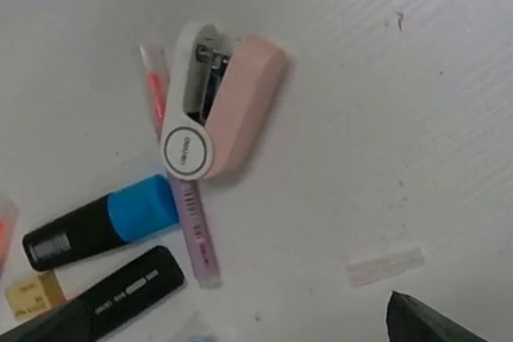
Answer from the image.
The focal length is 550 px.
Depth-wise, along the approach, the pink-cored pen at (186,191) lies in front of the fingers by 10.5 centimetres.
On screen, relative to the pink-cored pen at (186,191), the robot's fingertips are lower.
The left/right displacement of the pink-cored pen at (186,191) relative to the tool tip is 2.8 centimetres left.
